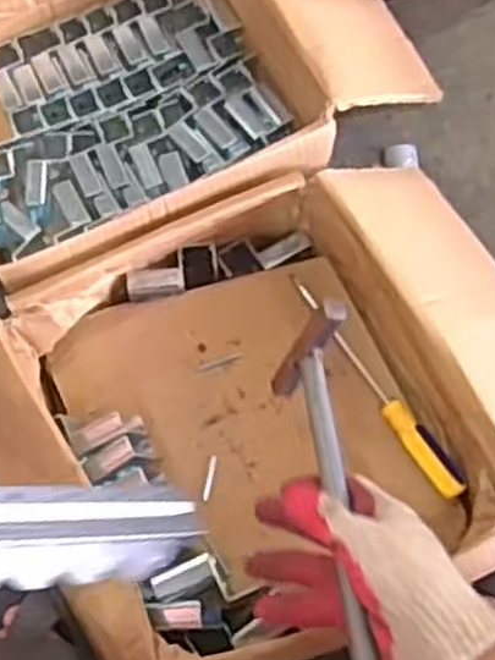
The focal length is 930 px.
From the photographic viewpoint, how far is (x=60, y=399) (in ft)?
2.60

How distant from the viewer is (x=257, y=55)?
914mm

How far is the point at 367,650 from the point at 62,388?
364 mm

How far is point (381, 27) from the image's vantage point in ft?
2.91

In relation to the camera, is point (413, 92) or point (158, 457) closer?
point (158, 457)

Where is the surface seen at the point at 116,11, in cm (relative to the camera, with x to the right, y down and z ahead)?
(-13.3, -31.9, 93.0)

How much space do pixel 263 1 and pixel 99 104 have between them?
7.06 inches

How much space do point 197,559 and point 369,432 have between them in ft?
0.58

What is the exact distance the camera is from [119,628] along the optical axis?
66.0cm

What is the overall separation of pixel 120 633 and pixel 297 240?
38.9 cm

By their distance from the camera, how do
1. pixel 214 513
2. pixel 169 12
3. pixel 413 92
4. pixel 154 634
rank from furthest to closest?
pixel 169 12
pixel 413 92
pixel 214 513
pixel 154 634

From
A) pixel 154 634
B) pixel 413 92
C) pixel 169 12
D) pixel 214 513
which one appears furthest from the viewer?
pixel 169 12

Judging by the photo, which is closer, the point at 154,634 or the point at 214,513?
the point at 154,634

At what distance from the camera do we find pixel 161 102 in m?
0.89

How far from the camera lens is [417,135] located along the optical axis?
3.074 ft

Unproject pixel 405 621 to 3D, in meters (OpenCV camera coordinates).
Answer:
(0.083, 0.157, 0.509)

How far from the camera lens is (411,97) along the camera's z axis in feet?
2.80

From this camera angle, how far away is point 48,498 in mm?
485

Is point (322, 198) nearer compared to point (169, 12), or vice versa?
point (322, 198)

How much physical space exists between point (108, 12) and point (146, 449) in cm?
45.7

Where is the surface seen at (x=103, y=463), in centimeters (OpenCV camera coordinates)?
(-11.4, 10.5, 71.8)

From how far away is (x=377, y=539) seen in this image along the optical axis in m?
0.53

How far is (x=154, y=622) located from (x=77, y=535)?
197 mm
